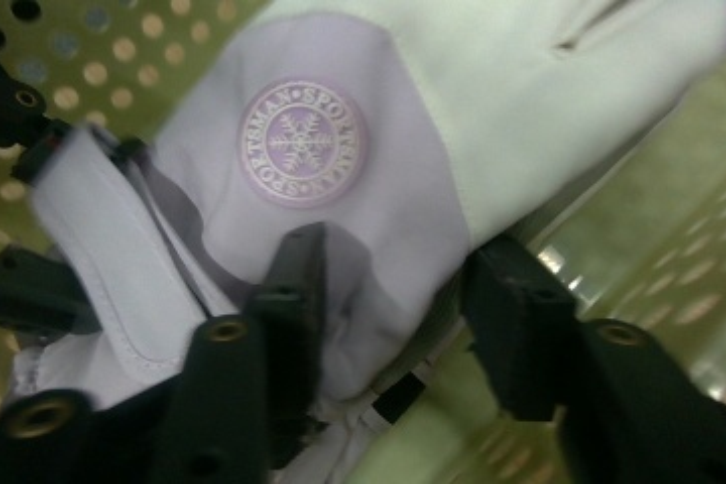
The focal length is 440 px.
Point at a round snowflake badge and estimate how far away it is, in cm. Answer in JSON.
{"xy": [301, 144], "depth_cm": 9.1}
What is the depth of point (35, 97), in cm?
11.8
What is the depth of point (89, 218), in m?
0.093
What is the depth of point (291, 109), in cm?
9.1
